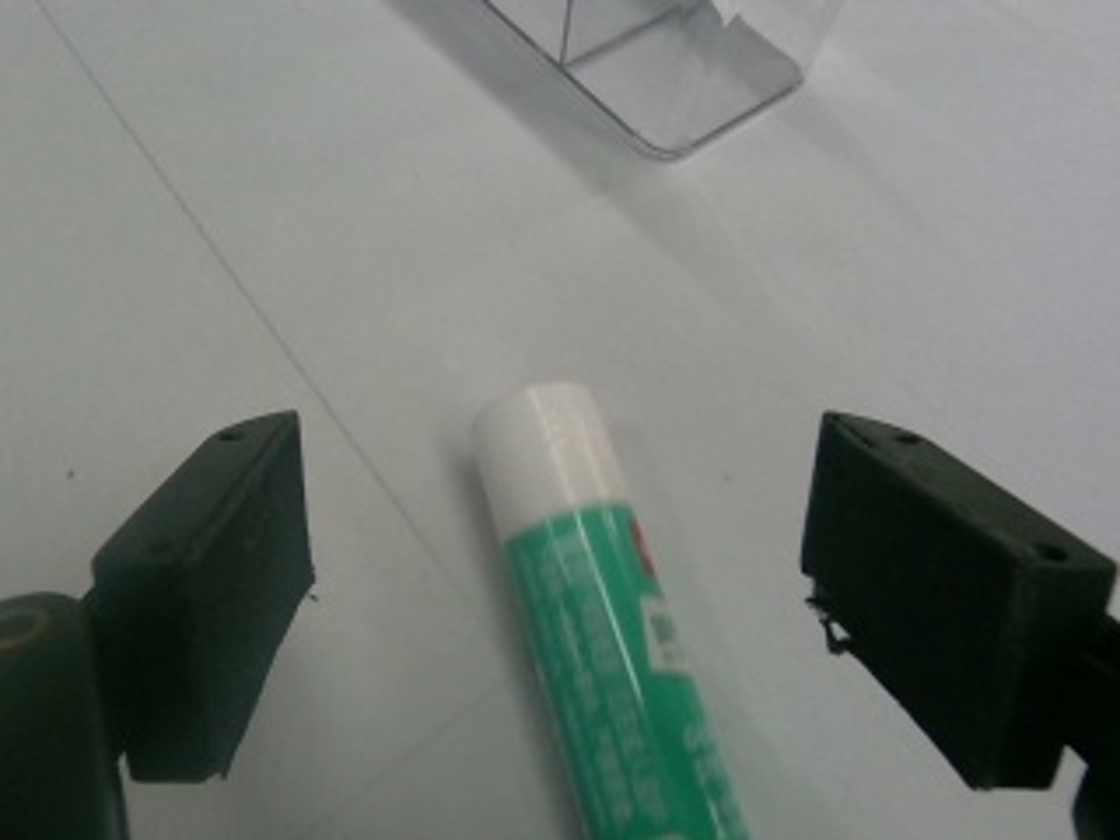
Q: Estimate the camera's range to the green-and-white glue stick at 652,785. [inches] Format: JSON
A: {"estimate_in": 4.4}
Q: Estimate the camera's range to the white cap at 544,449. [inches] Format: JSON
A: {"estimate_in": 5.3}
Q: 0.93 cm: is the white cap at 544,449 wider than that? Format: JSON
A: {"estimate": true}
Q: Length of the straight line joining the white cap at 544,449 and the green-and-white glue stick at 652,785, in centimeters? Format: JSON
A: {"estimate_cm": 5.6}
